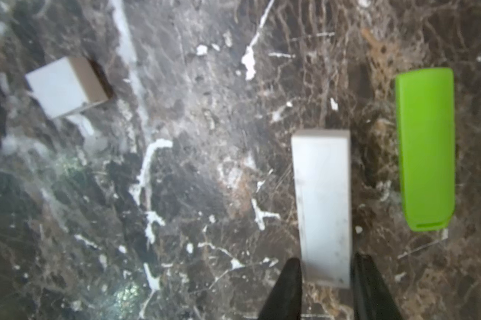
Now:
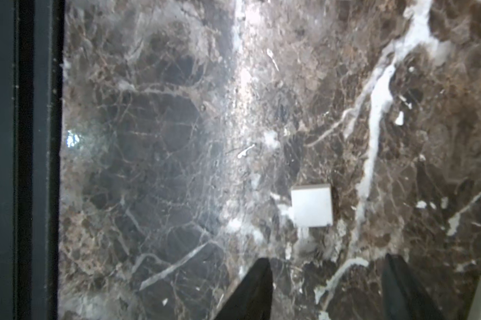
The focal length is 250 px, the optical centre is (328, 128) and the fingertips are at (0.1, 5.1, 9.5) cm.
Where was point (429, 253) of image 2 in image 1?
[235, 109]
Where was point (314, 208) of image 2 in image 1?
[59, 88]
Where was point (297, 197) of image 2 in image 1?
[37, 81]
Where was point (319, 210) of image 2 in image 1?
[67, 90]
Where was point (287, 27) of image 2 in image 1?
out of view
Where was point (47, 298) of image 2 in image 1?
out of view
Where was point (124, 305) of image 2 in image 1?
out of view
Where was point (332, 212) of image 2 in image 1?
[86, 88]
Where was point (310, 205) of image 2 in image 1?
[56, 87]
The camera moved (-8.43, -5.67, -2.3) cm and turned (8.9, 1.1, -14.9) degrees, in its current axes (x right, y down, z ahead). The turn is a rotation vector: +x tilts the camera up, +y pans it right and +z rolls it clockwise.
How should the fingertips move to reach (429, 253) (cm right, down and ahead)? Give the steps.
Same point in image 1: (235, 109)
Lens distortion: small
Corrected for the turn = (235, 109) rotated by (-8.9, -1.1, 14.9) degrees = (233, 124)
Disparity in x = 233 − 429 = -196 px
Pixels from centre = 233 − 328 = -95 px
Depth = (focal length × move right − pixels from centre × move ahead) ÷ disparity = (250 × (-8.43) − (-95) × (-2.3)) ÷ (-196) = (-2107.5 − 218.5) ÷ (-196) = -2326 ÷ (-196) = 11.9 cm
Right of the camera ≈ 4.8 cm
Down from the camera ≈ 5.6 cm
Offset = (right, down, depth) − fingertips = (4.8, 5.6, 11.9) − (0.1, 5.1, 9.5) = (4.7, 0.5, 2.4) cm
Between the fingers? no
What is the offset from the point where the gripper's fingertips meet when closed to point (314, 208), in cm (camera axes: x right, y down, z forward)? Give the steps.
Same point in image 1: (59, 88)
Lens distortion: small
Corrected for the turn = (59, 88) rotated by (-8.9, -1.1, 14.9) degrees = (72, 59)
Disparity in x = 72 − 314 = -242 px
Pixels from centre = 72 − 328 = -256 px
Depth = (focal length × move right − pixels from centre × move ahead) ÷ disparity = (250 × (-8.43) − (-256) × (-2.3)) ÷ (-242) = (-2107.5 − 588.8) ÷ (-242) = -2696.3 ÷ (-242) = 11.1 cm
Right of the camera ≈ -0.7 cm
Down from the camera ≈ 3.4 cm
Offset = (right, down, depth) − fingertips = (-0.7, 3.4, 11.1) − (0.1, 5.1, 9.5) = (-0.8, -1.7, 1.6) cm
Between the fingers? no
